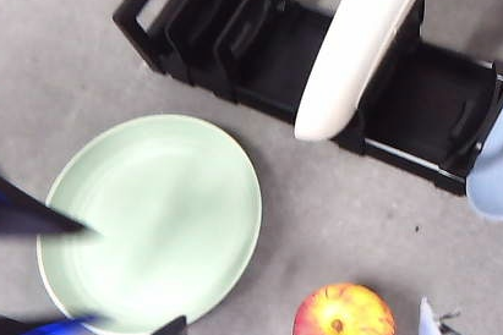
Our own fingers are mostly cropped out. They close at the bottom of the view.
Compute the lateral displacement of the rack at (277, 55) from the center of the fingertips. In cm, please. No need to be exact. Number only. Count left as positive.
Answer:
+3
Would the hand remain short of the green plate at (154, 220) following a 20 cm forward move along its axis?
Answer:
Yep
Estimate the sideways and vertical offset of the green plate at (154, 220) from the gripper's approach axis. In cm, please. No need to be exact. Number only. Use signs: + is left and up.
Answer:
(+14, -10)
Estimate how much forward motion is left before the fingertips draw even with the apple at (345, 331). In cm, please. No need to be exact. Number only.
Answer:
20
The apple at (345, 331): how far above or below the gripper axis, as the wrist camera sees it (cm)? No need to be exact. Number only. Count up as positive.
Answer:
-13
